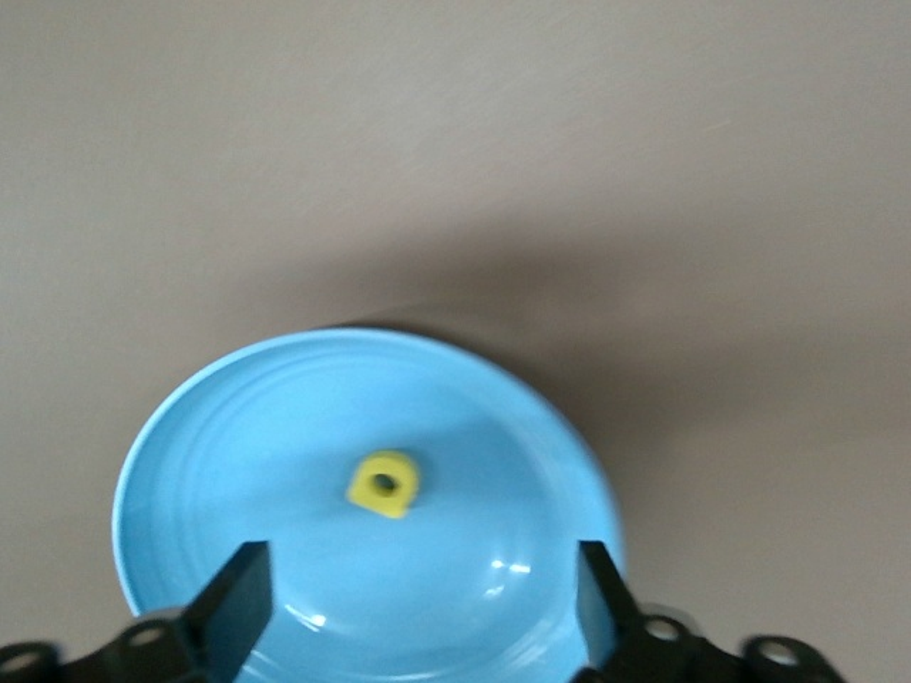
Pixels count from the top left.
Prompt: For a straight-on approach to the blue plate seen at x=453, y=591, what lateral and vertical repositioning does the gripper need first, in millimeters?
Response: It needs 7 millimeters right and 50 millimeters down.

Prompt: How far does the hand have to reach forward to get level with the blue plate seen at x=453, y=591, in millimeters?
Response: That'd be 70 millimeters.

